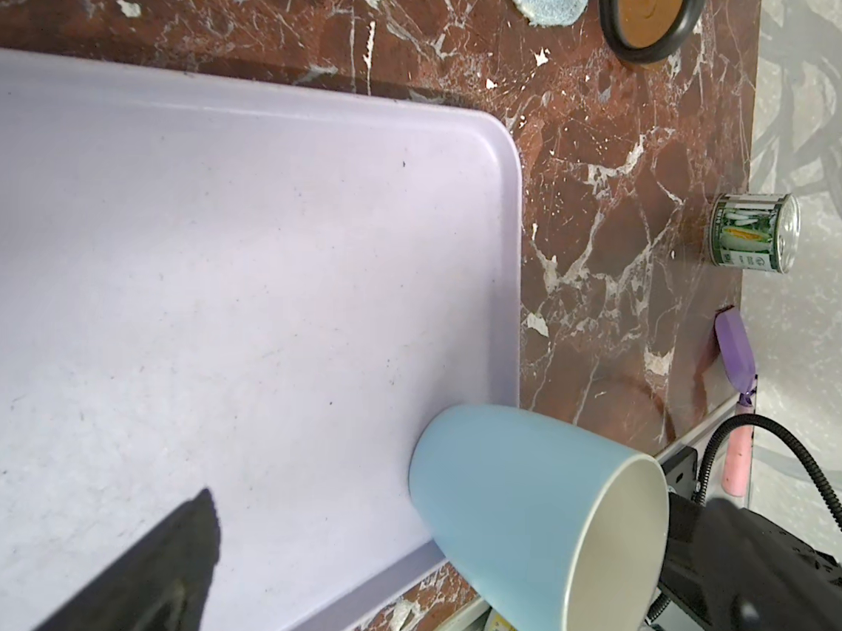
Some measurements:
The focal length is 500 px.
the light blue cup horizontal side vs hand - Right.
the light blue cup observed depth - 0.193 meters.
